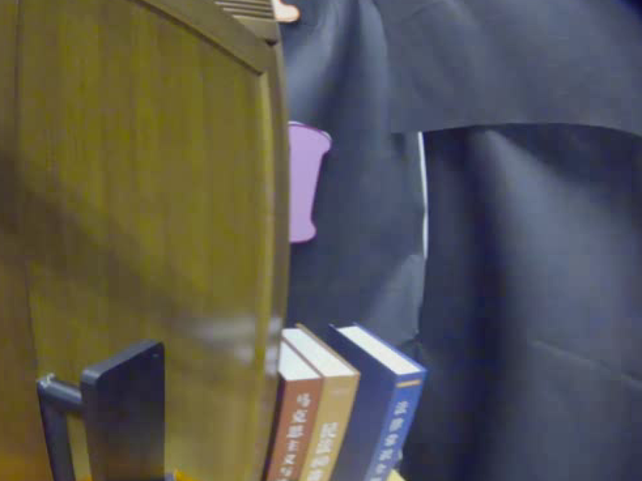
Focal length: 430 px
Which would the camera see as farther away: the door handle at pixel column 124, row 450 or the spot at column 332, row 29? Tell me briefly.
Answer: That's the spot at column 332, row 29.
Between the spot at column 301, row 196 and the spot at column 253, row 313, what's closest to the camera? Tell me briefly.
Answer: Pretty sure it's the spot at column 253, row 313.
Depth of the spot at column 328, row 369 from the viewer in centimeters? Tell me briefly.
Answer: It's about 42.5 cm away.
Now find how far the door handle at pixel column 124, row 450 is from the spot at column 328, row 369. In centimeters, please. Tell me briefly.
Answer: About 35.3 cm.
